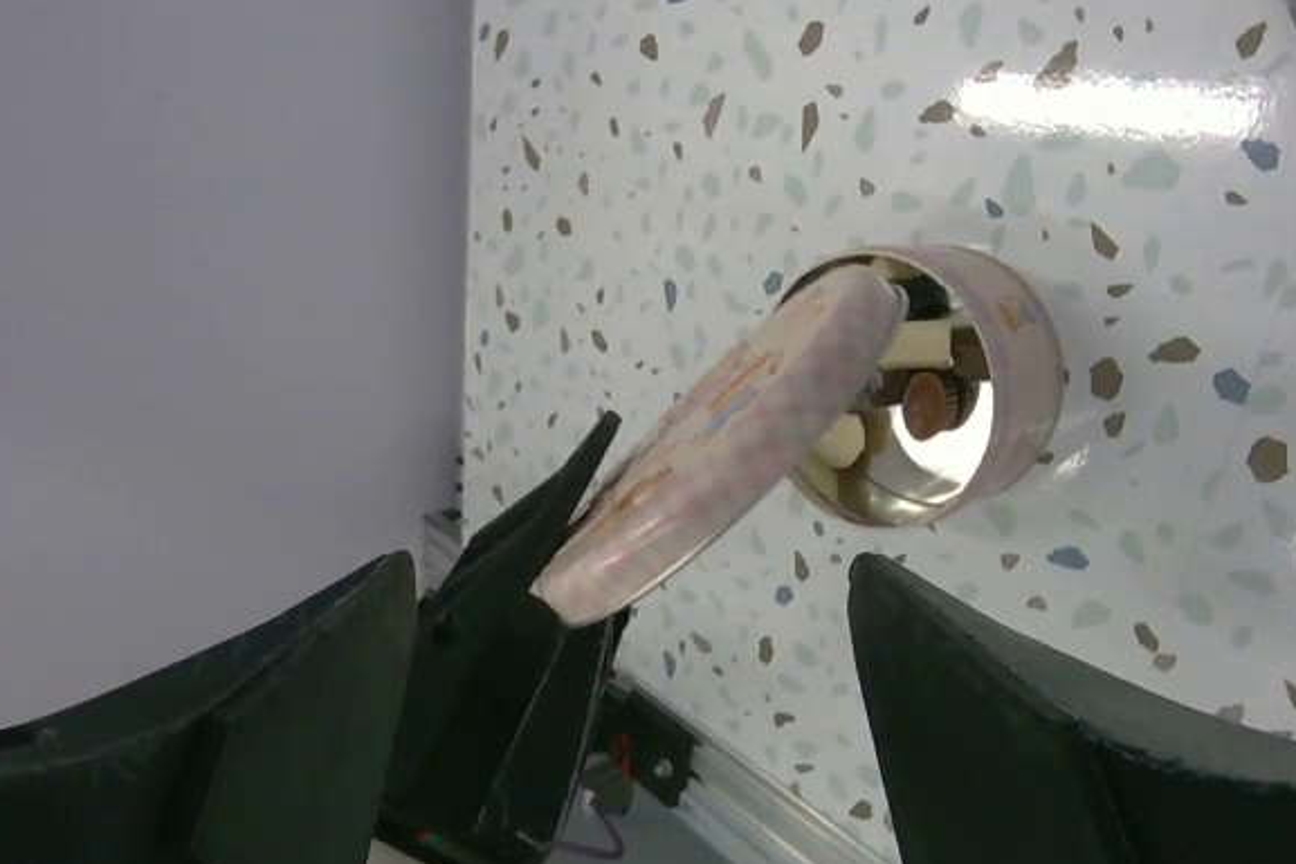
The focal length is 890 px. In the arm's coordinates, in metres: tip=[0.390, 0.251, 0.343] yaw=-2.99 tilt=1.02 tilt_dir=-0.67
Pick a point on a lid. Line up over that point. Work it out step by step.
Lid: pixel (760, 411)
Spot straight below the gripper: (1230, 395)
Error right in the picture: about -0.024 m
Error up in the picture: about 0.018 m
Picture right, in the arm's axes = (cos(yaw), sin(yaw)) = (cos(-2.99), sin(-2.99)) = (-0.989, -0.151)
Picture up, in the arm's axes = (-sin(yaw), cos(yaw)) = (0.151, -0.989)
Move = error right * picture right + error up * picture up = -0.024 * (-0.989, -0.151) + 0.018 * (0.151, -0.989) = (0.026, -0.014) m
Target = tip + move = (0.390, 0.251) + (0.026, -0.014) = (0.416, 0.237) m
Distance to move = sqrt(0.026^2 + (-0.014)^2) = 0.030 m
Lined up already (within 0.02 m)? 0.030 >= 0.02, so no
